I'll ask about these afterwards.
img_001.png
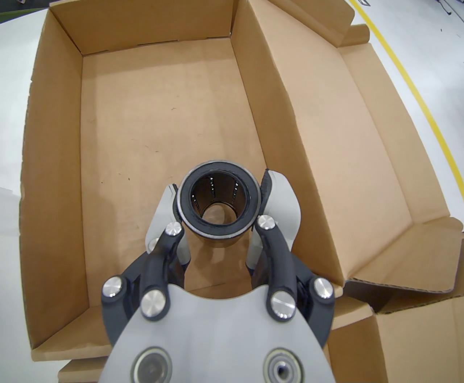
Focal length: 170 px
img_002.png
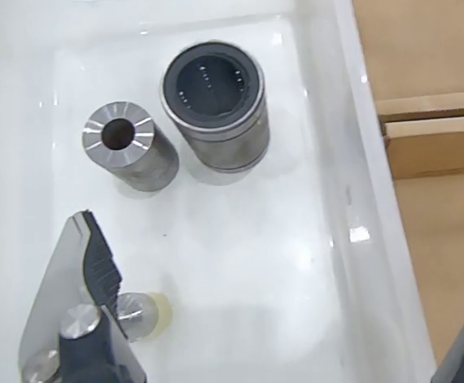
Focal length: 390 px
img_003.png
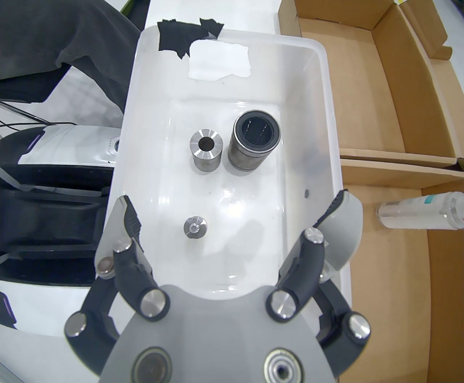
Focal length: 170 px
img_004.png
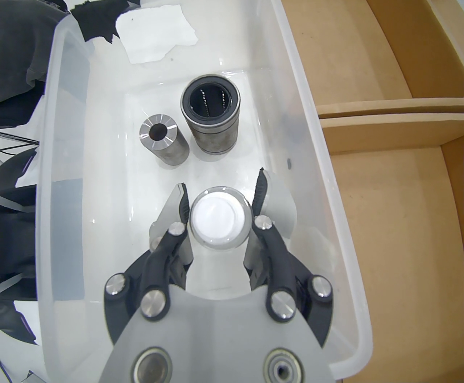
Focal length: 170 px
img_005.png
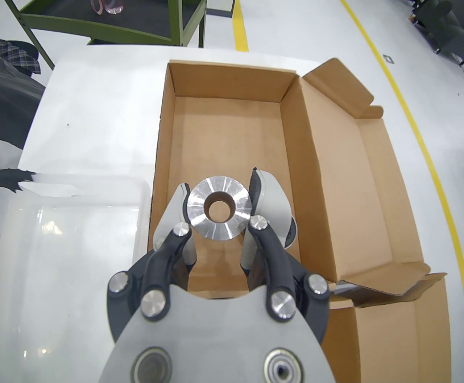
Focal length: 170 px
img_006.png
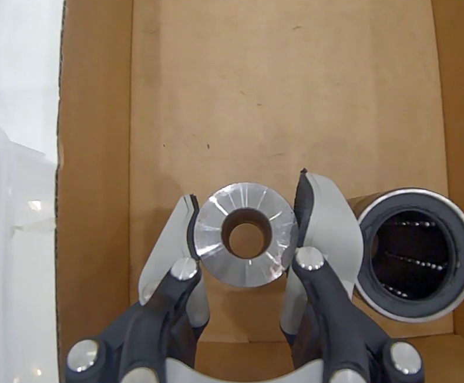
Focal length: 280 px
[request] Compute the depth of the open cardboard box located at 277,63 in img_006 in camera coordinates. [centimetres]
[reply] 18 cm.
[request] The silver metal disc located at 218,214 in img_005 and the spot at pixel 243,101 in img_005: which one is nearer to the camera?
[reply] The silver metal disc located at 218,214 in img_005.
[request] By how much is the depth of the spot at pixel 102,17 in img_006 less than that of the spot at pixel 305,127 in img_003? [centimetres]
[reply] 5 cm.
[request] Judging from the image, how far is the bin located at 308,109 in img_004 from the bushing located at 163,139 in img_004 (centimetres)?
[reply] 13 cm.
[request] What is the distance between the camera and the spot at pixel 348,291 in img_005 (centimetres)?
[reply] 19 cm.
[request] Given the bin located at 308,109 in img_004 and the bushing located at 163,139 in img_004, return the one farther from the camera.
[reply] The bushing.
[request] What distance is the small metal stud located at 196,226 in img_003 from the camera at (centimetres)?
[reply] 21 cm.
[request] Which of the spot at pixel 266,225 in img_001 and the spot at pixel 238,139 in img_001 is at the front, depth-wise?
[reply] The spot at pixel 266,225 in img_001.
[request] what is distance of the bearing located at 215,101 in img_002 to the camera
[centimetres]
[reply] 22 cm.
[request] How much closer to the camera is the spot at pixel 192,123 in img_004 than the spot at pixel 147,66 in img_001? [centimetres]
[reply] 7 cm.
